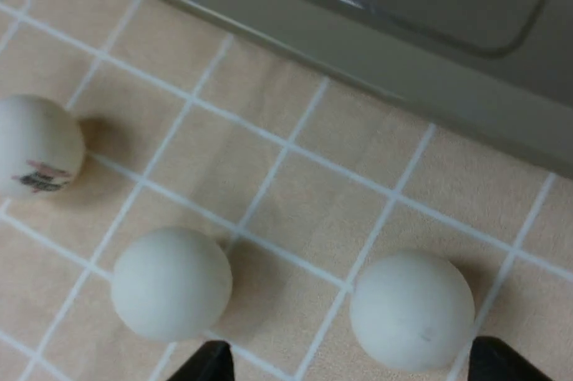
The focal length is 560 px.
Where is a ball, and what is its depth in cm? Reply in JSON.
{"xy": [413, 307], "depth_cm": 16.8}
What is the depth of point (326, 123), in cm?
22.7
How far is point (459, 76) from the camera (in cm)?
13.0
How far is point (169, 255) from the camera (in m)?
0.185
